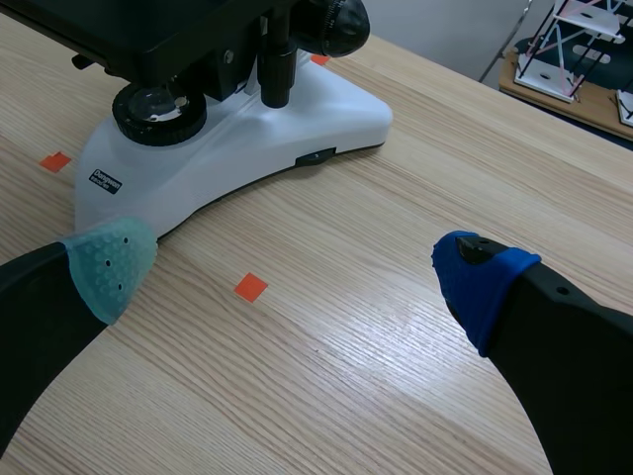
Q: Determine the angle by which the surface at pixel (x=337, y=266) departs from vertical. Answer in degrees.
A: 90°.
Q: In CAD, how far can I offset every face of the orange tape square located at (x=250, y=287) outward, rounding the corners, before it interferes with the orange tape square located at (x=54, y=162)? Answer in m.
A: 0.197 meters.
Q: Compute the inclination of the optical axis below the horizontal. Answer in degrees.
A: 58°.
